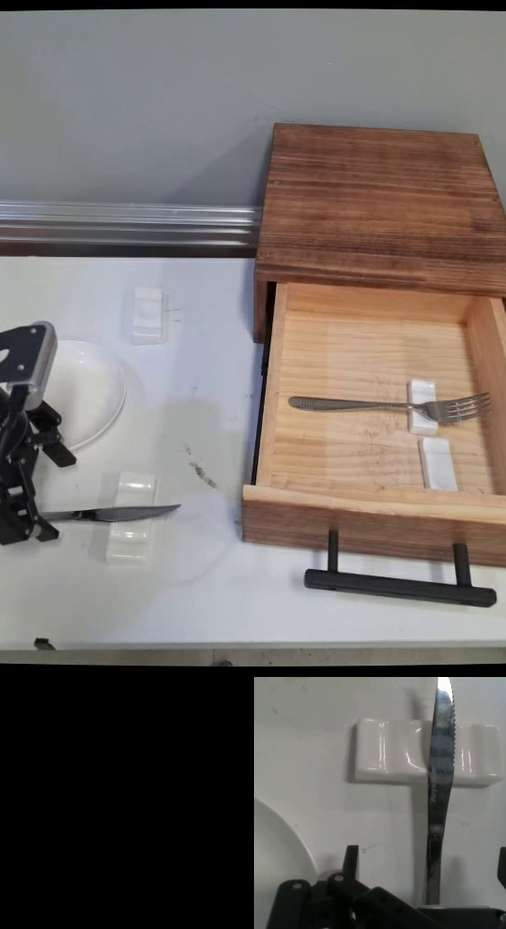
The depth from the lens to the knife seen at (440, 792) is 20.9 cm.
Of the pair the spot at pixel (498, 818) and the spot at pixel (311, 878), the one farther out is the spot at pixel (498, 818).
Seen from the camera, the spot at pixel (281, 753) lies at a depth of 21.5 cm.
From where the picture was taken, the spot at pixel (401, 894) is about 21.8 cm away.
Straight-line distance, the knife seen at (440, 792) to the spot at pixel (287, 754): 10.6 cm.
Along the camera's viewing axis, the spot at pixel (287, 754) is 21.5 cm out.
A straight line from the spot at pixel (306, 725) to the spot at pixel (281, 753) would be 2.6 cm long.
